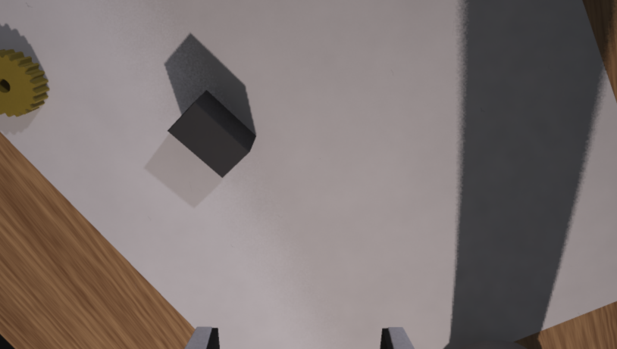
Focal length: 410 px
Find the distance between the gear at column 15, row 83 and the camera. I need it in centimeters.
24.9 centimeters
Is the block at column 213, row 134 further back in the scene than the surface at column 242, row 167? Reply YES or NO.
NO
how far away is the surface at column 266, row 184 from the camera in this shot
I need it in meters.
0.288 meters
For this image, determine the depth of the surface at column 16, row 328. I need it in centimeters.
35.4 centimeters
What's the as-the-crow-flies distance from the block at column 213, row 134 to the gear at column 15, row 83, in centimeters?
12.5 centimeters
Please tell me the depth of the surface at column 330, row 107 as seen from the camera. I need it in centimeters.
26.4 centimeters
